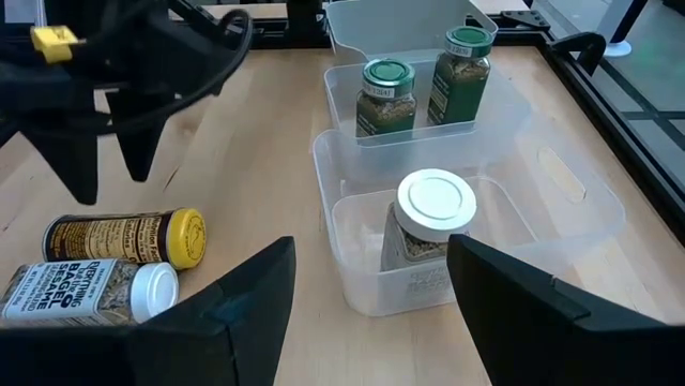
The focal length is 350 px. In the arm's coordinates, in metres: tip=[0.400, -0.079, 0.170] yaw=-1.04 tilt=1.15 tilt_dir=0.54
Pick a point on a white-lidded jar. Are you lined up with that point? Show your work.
White-lidded jar: at (434, 216)
Where the gripper would land, going straight down: below the picture
Gap right in the picture ≈ 0.038 m
Gap up in the picture ≈ 0.066 m
Picture right, in the arm's axes = (cos(yaw), sin(yaw)) = (cos(-1.04), sin(-1.04)) = (0.506, -0.862)
Picture up, in the arm's axes = (-sin(yaw), cos(yaw)) = (0.862, 0.506)
Move = gap right × picture right + gap up × picture up = 0.038 × (0.506, -0.862) + 0.066 × (0.862, 0.506) = (0.076, 0.001) m
Goal = tip + move = (0.400, -0.079) + (0.076, 0.001) = (0.476, -0.078) m
Distance to move = √(0.076² + 0.001²) = 0.076 m
Lined up (within 0.02 m)? 0.076 ≥ 0.02, so no
